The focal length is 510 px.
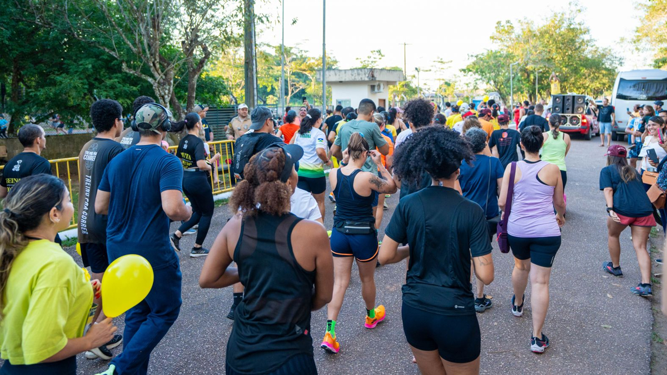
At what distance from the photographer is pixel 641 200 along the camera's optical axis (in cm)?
541

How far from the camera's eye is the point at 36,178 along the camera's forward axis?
231cm

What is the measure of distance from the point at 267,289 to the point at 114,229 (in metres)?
1.65

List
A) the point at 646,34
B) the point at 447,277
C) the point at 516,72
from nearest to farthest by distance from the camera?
the point at 447,277, the point at 646,34, the point at 516,72

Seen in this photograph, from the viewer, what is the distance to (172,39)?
582 inches

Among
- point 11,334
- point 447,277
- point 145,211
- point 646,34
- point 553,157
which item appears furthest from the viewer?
point 646,34

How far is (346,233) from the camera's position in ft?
14.1

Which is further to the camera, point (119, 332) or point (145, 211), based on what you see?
point (119, 332)

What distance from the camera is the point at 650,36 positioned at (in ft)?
108

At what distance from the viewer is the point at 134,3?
42.5ft

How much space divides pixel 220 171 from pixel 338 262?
8.62 m

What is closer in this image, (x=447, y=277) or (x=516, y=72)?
(x=447, y=277)

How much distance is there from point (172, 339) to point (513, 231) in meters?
3.12

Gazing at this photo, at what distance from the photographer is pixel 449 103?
62.5ft

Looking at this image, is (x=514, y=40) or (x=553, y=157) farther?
(x=514, y=40)

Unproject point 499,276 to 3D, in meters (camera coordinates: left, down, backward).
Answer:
(-1.98, 1.07, -6.02)

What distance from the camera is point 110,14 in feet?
45.4

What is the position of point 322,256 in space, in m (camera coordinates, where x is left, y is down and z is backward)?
(0.05, 0.32, -2.31)

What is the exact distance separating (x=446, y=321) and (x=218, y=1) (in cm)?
1223

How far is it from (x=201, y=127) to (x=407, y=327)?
5.05 meters

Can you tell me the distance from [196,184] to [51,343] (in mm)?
4549

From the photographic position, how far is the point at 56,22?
14.2m

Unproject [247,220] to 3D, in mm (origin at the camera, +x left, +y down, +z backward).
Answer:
(400, 152, -2336)
